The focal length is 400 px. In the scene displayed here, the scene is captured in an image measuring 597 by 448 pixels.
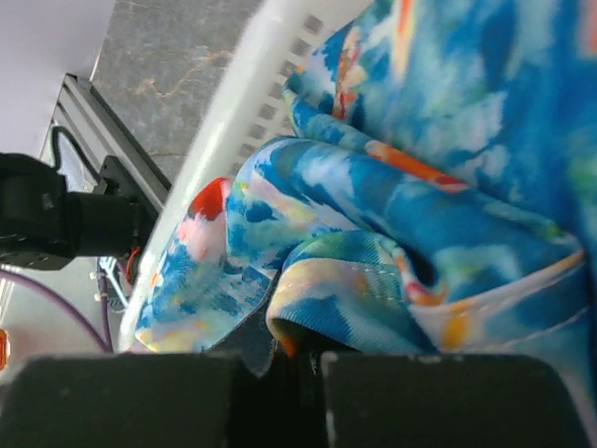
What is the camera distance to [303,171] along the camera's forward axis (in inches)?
3.92

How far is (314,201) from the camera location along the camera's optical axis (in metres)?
0.101

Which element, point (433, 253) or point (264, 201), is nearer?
point (433, 253)

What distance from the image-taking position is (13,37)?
517mm

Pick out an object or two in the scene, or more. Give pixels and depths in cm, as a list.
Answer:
- blue floral garment (405, 285): 8.1 cm

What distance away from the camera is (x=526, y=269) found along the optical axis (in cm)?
7.2

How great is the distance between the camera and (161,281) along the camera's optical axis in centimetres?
15.5

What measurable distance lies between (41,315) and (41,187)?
355 mm

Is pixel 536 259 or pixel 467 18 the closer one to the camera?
pixel 536 259

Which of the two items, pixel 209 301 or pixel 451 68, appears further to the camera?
pixel 209 301

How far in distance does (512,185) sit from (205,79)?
33.0cm

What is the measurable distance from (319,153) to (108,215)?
1.085ft

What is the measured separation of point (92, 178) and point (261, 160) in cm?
44.9

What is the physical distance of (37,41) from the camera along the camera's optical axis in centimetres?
53.4

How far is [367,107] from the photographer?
0.114 meters

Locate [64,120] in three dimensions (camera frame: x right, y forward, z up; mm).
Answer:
(-341, 574, 150)

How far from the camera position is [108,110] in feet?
1.599

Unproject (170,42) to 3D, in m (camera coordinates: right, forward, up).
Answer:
(-0.131, 0.405, 0.186)
